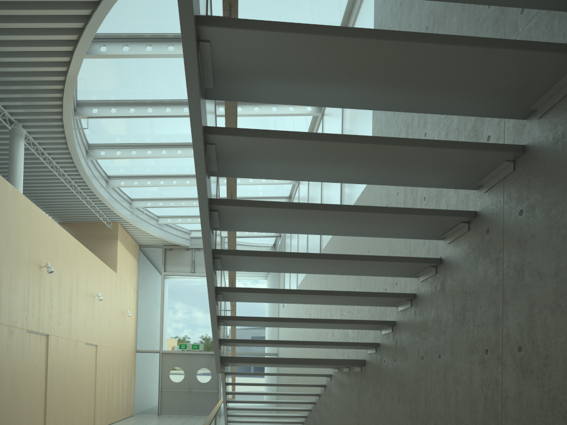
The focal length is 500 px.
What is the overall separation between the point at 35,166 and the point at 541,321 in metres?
10.3

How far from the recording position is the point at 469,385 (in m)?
2.76

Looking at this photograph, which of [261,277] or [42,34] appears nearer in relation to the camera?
[42,34]

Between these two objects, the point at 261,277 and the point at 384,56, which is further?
the point at 261,277

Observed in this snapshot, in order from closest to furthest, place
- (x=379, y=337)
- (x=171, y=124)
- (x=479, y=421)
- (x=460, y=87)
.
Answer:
1. (x=460, y=87)
2. (x=479, y=421)
3. (x=379, y=337)
4. (x=171, y=124)

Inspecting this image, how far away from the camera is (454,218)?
301 cm

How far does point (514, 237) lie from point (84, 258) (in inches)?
399

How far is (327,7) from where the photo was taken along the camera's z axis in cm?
740

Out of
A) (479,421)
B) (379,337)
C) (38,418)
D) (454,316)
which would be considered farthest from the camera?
(38,418)

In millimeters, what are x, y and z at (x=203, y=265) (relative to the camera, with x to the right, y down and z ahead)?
(-2711, 1745, 17217)

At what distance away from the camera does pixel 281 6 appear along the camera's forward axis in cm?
731

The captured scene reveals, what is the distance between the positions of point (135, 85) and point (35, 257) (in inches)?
125

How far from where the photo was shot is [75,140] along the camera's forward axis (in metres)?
9.40

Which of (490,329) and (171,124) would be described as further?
(171,124)

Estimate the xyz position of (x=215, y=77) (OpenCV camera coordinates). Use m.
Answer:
(-0.29, -0.54, 2.36)

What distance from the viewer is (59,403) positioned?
8.88 meters

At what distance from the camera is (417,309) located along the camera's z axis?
375 cm

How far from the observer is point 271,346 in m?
4.91

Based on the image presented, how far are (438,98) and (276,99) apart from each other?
715 millimetres

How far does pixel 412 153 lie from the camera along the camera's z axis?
2.62m

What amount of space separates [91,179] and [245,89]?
947cm

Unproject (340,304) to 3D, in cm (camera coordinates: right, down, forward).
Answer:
(48, 75, 419)

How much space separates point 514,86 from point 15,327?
7422mm
